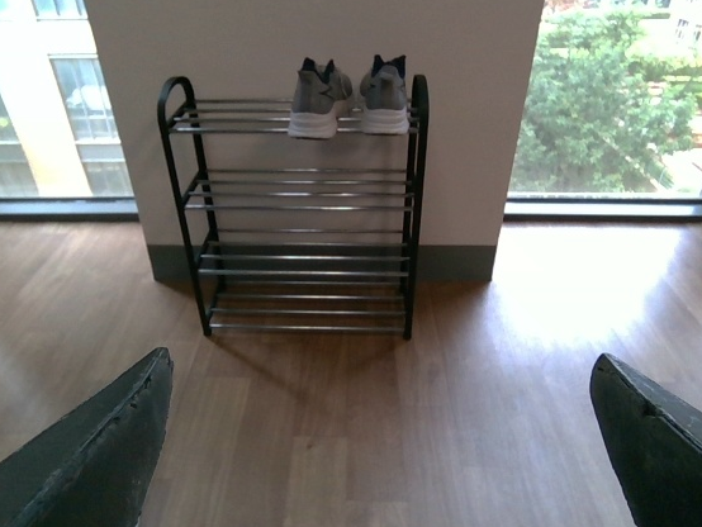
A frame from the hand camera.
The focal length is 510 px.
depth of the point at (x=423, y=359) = 1.12 m.
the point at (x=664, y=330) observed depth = 1.22 m.
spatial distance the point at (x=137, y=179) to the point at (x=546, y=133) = 1.21 m.
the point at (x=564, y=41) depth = 1.42 m.
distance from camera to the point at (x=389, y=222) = 1.32 m.
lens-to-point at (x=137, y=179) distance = 1.20 m.
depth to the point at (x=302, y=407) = 1.00 m.
